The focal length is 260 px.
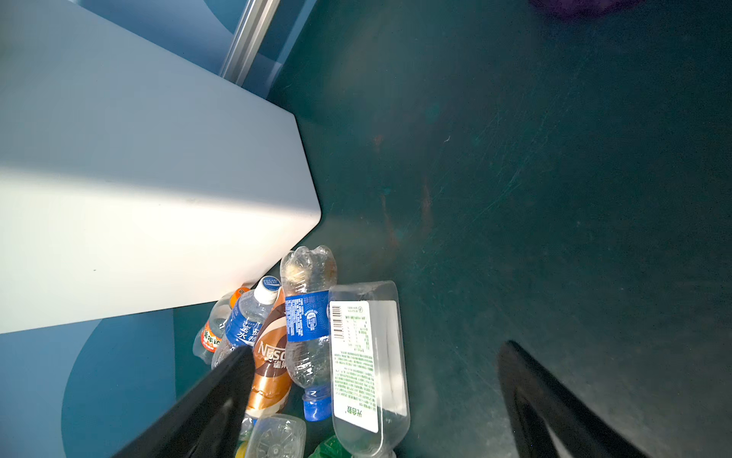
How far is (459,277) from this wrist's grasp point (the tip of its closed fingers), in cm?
14.2

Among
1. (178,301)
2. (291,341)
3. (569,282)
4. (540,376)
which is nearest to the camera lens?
(540,376)

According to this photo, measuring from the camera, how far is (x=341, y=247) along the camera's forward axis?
12.32 inches

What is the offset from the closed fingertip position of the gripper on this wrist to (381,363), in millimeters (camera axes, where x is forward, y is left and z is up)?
(117, -12, -65)

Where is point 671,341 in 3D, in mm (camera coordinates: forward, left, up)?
(134, -158, -63)

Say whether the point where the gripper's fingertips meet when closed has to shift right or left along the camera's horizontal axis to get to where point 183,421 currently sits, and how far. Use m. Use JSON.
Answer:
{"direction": "left", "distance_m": 0.045}

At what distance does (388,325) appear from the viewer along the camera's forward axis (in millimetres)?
226

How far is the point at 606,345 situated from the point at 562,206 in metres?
0.080

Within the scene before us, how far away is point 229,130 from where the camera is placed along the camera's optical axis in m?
0.293

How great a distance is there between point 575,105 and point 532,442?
0.187 meters

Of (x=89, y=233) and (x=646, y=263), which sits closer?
(x=646, y=263)

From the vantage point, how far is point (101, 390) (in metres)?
0.619

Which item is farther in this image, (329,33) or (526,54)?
(329,33)

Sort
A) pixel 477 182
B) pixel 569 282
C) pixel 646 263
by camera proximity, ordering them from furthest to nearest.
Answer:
1. pixel 477 182
2. pixel 569 282
3. pixel 646 263

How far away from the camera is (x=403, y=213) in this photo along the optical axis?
25.8 cm

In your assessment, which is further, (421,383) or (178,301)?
(178,301)

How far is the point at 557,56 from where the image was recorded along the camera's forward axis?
18.3 centimetres

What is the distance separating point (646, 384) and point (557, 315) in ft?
0.150

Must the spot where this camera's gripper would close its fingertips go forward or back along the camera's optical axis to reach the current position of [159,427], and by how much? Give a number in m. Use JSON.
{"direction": "back", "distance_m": 0.033}

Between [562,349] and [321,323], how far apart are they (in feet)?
0.643

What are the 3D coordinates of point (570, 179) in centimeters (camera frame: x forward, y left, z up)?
(17.1, -13.4, 2.1)

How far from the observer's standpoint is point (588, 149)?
16.6 centimetres

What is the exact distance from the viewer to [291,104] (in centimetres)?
43.8

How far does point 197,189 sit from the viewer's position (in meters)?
0.230

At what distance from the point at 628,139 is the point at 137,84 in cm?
38.4

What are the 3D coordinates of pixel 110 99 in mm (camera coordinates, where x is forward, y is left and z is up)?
(212, 213, 87)

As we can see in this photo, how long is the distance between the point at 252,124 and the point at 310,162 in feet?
0.287
